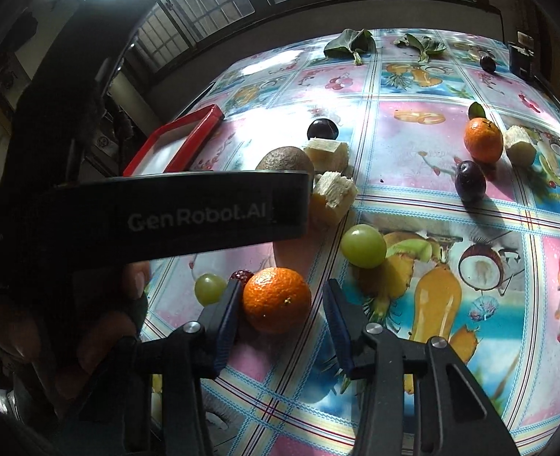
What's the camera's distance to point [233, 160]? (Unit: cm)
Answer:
24.8
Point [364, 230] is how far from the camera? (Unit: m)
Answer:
0.116
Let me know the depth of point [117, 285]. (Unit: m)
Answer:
0.078
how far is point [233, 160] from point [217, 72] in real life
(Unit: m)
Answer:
1.518
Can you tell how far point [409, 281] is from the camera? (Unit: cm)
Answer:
11.0
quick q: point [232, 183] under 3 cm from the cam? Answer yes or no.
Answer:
No
